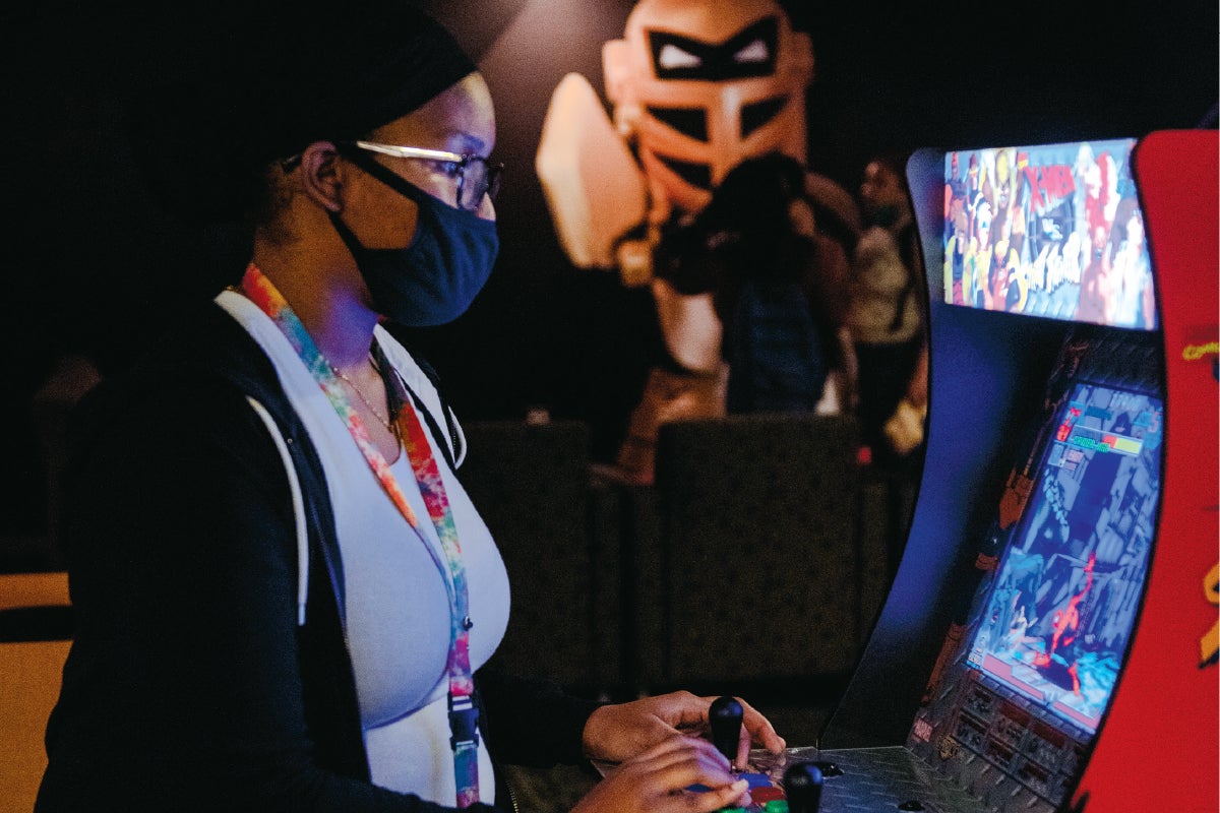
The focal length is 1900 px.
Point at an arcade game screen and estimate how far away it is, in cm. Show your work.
Location: (1076, 558)
Endpoints: (1039, 702), (1122, 390)
Size in pixels = √((1122 - 1039)² + (702 - 390)²) = 323 px
Actual size ≈ 27.9 cm
Depth = focal length × actual size / size in pixels = 1900 × 27.9 / 323 = 164.1 cm
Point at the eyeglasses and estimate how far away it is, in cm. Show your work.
Location: (455, 167)
Endpoints: (352, 141), (499, 188)
Size in pixels = √((499 - 352)² + (188 - 141)²) = 154 px
Actual size ≈ 12.9 cm
Depth = focal length × actual size / size in pixels = 1900 × 12.9 / 154 = 159.2 cm
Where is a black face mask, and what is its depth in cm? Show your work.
Location: (426, 258)
Endpoints: (346, 157), (468, 307)
Size in pixels = √((468 - 346)² + (307 - 157)²) = 193 px
Actual size ≈ 16.3 cm
Depth = focal length × actual size / size in pixels = 1900 × 16.3 / 193 = 160.5 cm
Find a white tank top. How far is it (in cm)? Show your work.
Location: (397, 580)
Endpoints: (239, 295), (451, 804)
Size in pixels = √((451 - 239)² + (804 - 295)²) = 551 px
Actual size ≈ 43.6 cm
Depth = focal length × actual size / size in pixels = 1900 × 43.6 / 551 = 150.3 cm
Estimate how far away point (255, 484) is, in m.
1.396
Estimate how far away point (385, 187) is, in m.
1.533
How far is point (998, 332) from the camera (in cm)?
180.7
